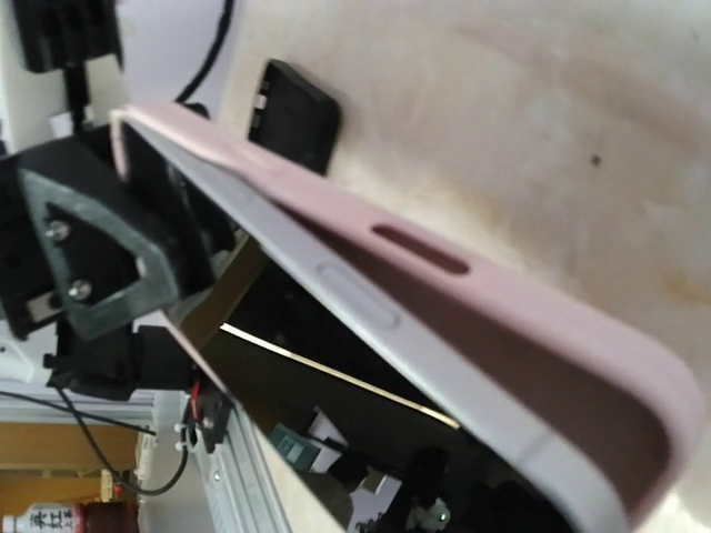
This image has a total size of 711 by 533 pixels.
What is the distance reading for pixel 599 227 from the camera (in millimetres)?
156

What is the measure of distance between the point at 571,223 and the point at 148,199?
0.399 ft

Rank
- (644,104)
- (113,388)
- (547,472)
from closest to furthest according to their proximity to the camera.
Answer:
(547,472) → (644,104) → (113,388)

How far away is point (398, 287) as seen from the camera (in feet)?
0.283

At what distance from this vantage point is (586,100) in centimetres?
16.3

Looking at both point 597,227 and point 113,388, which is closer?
point 597,227

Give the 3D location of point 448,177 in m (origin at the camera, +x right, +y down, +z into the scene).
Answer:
(0.039, -0.036, 0.225)

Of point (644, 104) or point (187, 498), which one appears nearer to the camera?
point (644, 104)

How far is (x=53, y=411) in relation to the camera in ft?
2.363

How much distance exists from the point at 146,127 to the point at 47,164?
58 millimetres

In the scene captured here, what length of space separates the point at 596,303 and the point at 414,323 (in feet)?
0.328

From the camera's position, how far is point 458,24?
225 mm

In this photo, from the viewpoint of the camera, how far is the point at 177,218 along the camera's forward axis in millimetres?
128

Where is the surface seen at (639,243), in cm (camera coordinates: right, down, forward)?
(7.8, -0.6, 14.4)

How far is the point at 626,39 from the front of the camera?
15.0cm

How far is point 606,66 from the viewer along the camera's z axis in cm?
15.6

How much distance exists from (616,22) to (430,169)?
10.1 cm

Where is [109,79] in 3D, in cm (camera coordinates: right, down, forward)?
(-9.2, -7.2, 20.1)

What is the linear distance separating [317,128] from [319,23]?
3.63 inches

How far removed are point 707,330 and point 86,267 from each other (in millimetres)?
179

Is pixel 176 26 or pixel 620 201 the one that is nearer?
pixel 620 201

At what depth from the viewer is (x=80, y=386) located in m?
0.454

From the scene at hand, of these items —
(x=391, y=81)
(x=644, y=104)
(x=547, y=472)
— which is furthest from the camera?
(x=391, y=81)
